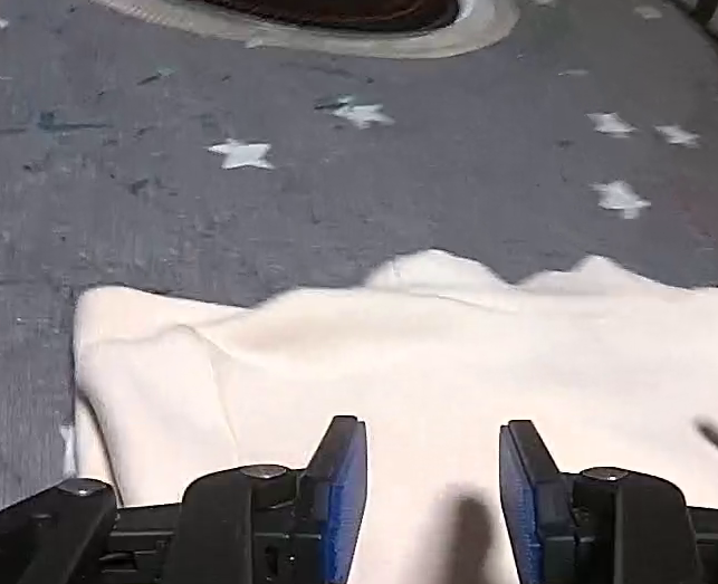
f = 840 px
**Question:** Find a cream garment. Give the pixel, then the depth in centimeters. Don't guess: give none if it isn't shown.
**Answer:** (462, 379), 21.5 cm

